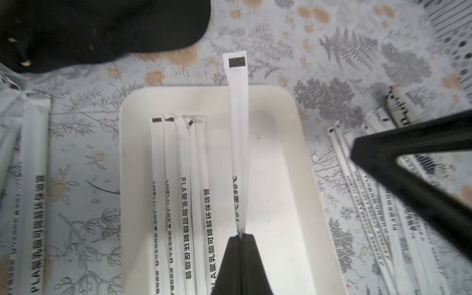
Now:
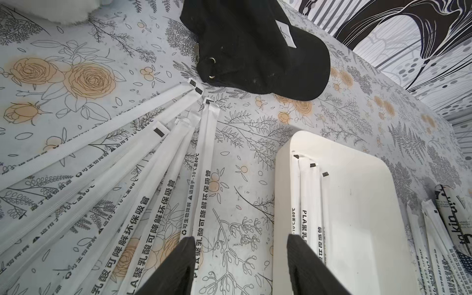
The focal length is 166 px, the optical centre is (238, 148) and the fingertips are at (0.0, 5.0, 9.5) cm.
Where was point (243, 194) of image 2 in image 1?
[100, 185]
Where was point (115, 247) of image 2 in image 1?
out of view
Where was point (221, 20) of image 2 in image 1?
out of view
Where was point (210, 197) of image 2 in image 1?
[54, 202]
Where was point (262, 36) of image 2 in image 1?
out of view
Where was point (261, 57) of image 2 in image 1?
[74, 13]
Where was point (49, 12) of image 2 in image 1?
out of view
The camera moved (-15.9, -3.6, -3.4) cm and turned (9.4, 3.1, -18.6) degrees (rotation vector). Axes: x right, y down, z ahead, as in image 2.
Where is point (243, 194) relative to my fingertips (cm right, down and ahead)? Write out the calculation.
In image 1: (100, 185)
Lens distortion: small
Corrected for the turn = (100, 185) rotated by (-9.4, -3.1, 18.6) degrees = (70, 165)
Disparity in x = 70 - 243 = -173 px
Pixels from centre = 70 - 238 = -168 px
Depth = (focal length * move right - pixels from centre * move ahead) / disparity = (166 * (-15.9) - (-168) * (-3.4)) / (-173) = (-2639.4 - 571.2) / (-173) = -3210.6 / (-173) = 18.6 cm
Right of the camera: about 0.5 cm
Down from the camera: about 4.9 cm
From the fingertips = (right, down, depth) - fingertips = (0.5, 4.9, 18.6) - (0.0, 5.0, 9.5) = (0.5, -0.1, 9.1) cm
Between the fingers? no
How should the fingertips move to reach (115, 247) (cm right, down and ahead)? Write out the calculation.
In image 1: out of view, so can't triangulate
Estimated depth: about 13.0 cm
Right of the camera: about -9.6 cm
Down from the camera: about 7.3 cm
From the fingertips = (right, down, depth) - fingertips = (-9.6, 7.3, 13.0) - (0.0, 5.0, 9.5) = (-9.6, 2.3, 3.5) cm
Between the fingers? no
